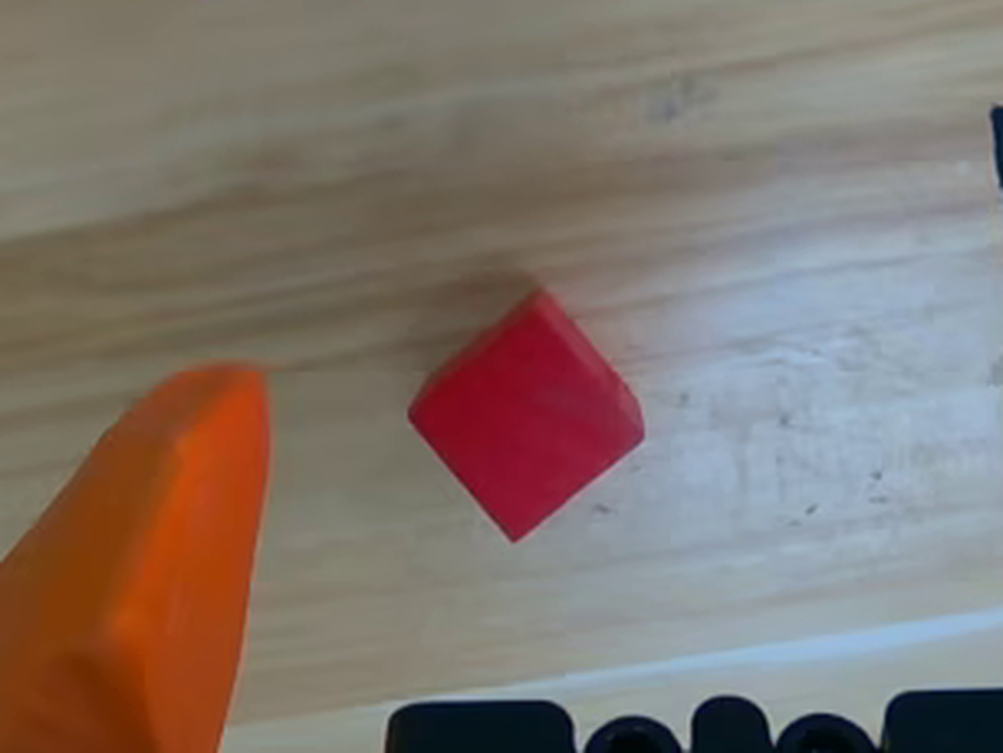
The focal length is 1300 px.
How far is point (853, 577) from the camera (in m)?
0.344
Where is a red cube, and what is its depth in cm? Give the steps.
Pixel: (534, 415)
Edges: (458, 474), (599, 356)
Size in pixels = √((599 − 458)² + (474 − 356)²) = 184 px
Physical size ≈ 4.2 cm
Distance = focal length × physical size ÷ size in pixels = 1300 × 4.2 ÷ 184 = 29.7 cm
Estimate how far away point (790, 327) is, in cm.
33.4
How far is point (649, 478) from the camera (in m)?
0.341
